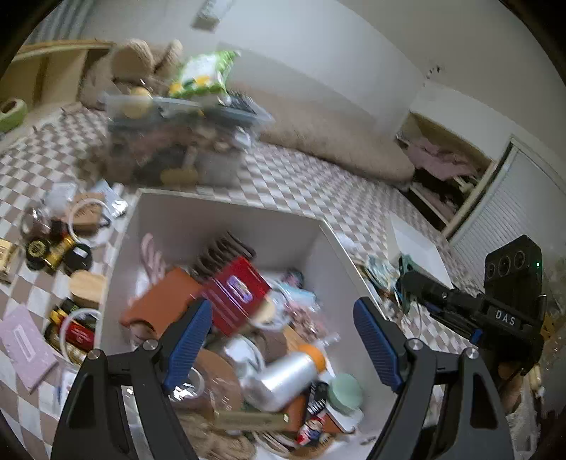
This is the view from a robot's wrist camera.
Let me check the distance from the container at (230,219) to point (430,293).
23.7cm.
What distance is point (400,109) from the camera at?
124.8cm.
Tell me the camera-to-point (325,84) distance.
104.0cm.
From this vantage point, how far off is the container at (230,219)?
27.3cm.
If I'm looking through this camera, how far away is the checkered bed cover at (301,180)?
72.9cm.
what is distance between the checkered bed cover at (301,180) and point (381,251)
35.5cm.
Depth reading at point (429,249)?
77.3cm.
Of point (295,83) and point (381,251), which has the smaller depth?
Point (381,251).
